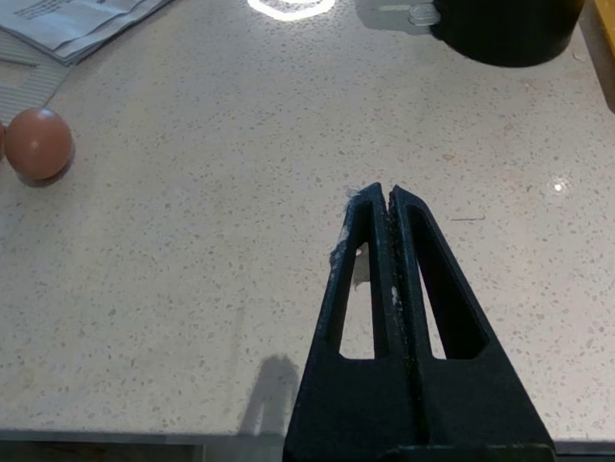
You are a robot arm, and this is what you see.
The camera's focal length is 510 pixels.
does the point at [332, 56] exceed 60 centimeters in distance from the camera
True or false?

false

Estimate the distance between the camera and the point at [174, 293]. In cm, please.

34.3 centimeters

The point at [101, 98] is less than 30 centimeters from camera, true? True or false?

false

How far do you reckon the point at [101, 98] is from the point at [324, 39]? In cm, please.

20.9 centimeters

